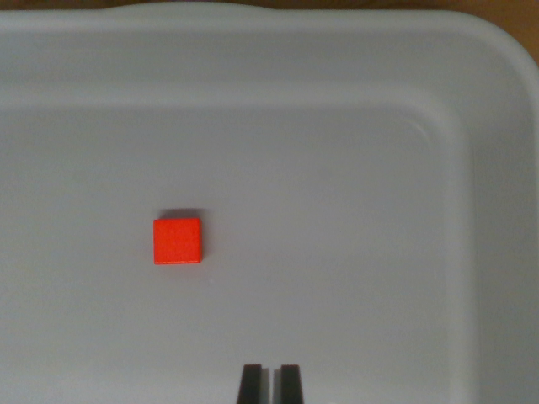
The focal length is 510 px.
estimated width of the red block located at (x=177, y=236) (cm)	5
